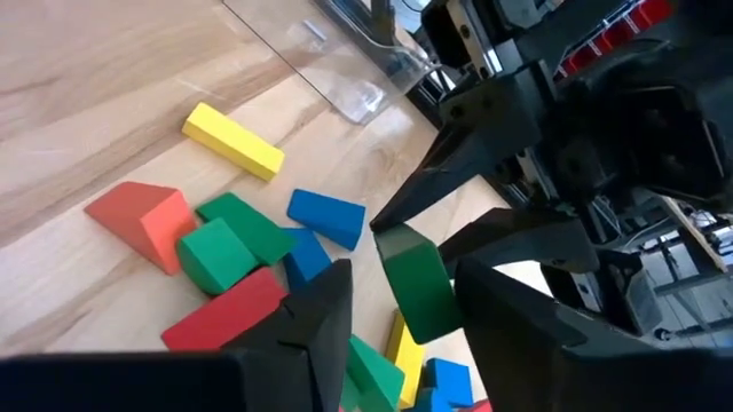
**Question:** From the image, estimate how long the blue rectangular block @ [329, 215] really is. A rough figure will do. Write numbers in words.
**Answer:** Sixty-one millimetres.

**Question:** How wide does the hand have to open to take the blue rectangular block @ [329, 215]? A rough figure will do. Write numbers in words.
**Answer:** Thirty millimetres.

